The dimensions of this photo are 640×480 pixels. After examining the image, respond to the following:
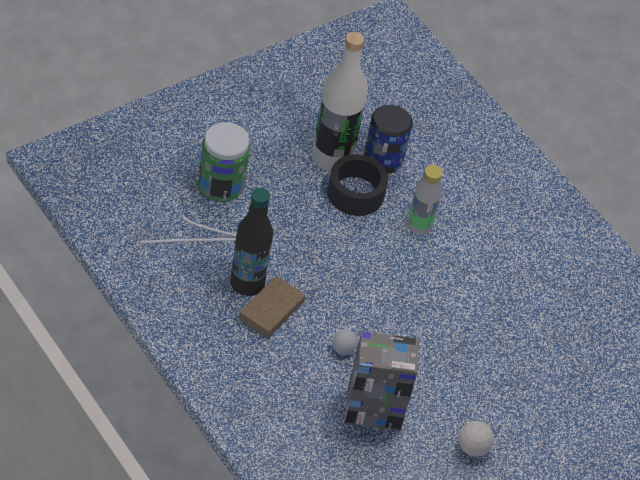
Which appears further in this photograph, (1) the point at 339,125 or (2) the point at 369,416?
(1) the point at 339,125

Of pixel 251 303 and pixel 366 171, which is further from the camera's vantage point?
pixel 366 171

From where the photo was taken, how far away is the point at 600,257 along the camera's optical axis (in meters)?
3.19

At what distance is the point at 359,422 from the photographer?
2900mm

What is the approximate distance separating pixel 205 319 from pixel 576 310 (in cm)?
63.9

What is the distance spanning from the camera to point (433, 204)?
10.191 ft

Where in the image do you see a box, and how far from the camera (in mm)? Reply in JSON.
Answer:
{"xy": [381, 380], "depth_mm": 2804}

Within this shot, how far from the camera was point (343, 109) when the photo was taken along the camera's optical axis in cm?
310.6

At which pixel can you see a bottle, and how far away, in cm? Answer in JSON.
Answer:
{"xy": [252, 246], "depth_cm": 293.6}

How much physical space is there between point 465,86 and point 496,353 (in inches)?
24.00

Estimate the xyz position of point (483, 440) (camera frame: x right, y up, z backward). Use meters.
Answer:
(0.258, -0.317, -2.859)

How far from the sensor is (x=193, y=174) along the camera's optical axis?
125.66 inches

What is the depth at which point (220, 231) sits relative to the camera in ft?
10.21

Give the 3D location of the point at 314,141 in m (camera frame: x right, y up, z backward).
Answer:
(-0.010, 0.175, -3.220)

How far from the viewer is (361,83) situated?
3.09m

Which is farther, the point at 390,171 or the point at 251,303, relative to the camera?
the point at 390,171

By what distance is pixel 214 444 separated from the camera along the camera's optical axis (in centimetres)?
286.6

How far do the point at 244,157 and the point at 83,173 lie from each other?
29.5cm

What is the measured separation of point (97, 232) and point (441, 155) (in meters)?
0.65
